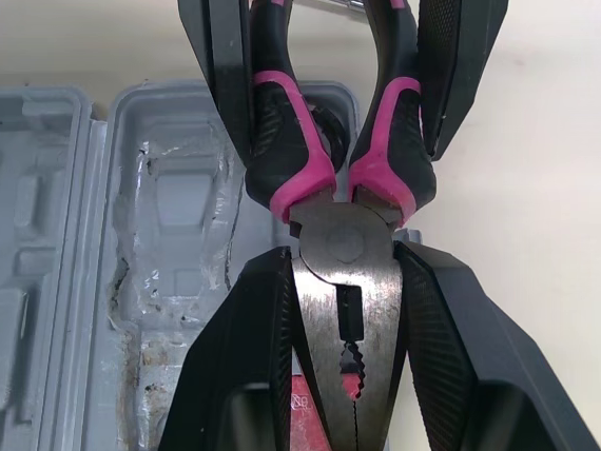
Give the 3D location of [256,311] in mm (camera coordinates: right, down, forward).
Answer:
(-7, 14, 69)

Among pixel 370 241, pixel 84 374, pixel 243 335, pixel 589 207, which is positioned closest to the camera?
pixel 243 335

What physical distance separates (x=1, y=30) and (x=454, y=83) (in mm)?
268

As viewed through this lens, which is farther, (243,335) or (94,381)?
(94,381)

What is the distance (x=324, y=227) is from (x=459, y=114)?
1.87 inches

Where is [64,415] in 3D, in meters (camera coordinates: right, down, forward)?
(-0.091, 0.074, 0.160)

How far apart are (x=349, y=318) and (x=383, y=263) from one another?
0.54 inches

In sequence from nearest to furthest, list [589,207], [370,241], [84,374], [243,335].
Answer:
[243,335] < [370,241] < [84,374] < [589,207]

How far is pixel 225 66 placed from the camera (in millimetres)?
104

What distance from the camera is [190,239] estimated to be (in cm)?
19.6

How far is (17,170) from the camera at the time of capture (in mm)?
207

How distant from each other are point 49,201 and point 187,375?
175 millimetres

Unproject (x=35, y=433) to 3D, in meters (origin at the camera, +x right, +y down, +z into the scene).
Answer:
(-0.101, 0.079, 0.158)

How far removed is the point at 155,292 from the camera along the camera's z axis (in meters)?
0.19

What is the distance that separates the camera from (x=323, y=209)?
0.10 metres

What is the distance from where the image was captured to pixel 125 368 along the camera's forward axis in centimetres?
16.7

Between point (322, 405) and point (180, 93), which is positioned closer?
point (322, 405)

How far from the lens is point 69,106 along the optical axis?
0.20 metres

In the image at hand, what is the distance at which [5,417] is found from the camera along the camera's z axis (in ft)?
0.55

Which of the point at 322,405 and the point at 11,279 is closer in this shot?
the point at 322,405

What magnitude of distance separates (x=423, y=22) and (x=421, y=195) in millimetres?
53

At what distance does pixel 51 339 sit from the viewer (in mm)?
166

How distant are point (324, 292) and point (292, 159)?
0.119 ft
